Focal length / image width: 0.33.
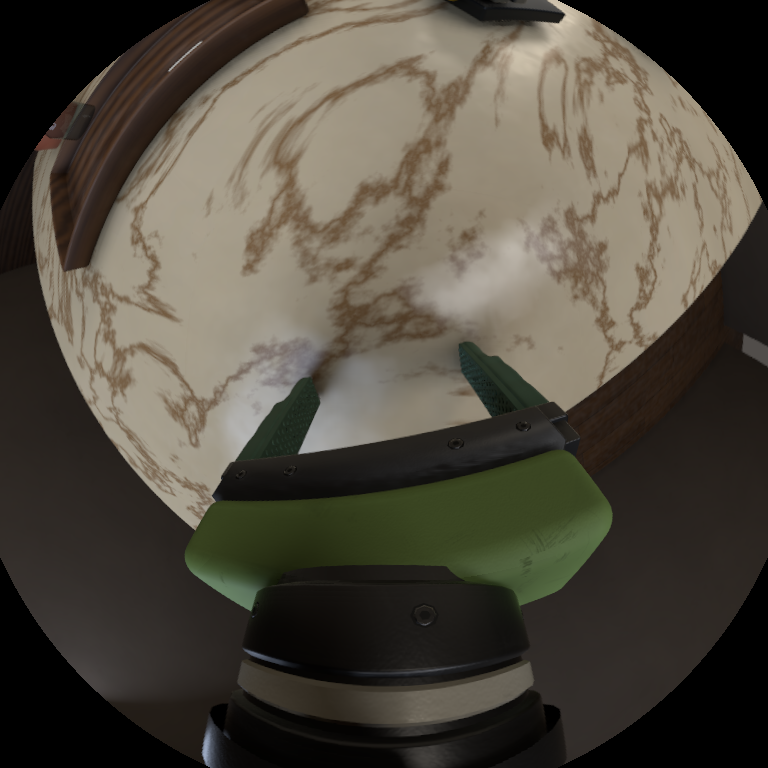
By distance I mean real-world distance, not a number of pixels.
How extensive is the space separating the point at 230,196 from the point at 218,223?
0.078 ft

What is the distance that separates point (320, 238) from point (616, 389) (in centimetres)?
151.6

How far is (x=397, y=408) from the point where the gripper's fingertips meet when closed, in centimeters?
3.2

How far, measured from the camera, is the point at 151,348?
189mm

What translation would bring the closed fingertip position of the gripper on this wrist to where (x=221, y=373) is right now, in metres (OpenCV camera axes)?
(-0.148, -0.002, 0.011)

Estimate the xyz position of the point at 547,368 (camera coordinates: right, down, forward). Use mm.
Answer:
(134, -13, 179)

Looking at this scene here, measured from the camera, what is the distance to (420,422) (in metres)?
0.205

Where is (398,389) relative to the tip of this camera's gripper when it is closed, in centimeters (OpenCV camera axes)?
(1.0, 1.1, 0.8)

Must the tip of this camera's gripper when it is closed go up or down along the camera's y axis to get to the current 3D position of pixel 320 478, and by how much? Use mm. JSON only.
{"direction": "down", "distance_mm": 34}

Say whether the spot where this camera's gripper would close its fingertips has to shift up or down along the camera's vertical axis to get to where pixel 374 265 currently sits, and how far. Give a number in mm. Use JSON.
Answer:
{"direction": "up", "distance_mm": 72}

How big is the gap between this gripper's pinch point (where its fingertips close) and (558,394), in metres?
0.154

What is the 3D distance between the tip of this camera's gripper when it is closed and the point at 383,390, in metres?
0.015

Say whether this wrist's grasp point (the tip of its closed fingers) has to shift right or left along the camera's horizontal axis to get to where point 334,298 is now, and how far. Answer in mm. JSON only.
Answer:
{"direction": "left", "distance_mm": 36}

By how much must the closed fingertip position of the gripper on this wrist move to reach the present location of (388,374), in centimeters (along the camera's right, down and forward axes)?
(0.2, 0.0, 0.3)

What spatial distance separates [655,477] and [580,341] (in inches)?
68.28

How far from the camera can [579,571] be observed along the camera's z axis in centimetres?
81.1

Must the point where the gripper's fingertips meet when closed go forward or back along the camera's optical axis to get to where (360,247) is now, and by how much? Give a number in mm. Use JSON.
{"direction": "back", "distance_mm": 34}

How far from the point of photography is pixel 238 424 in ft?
0.719

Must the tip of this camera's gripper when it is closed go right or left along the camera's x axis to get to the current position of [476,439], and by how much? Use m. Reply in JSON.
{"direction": "right", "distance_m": 0.024}

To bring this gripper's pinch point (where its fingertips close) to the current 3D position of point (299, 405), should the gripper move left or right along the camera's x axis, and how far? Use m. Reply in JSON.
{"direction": "left", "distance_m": 0.056}
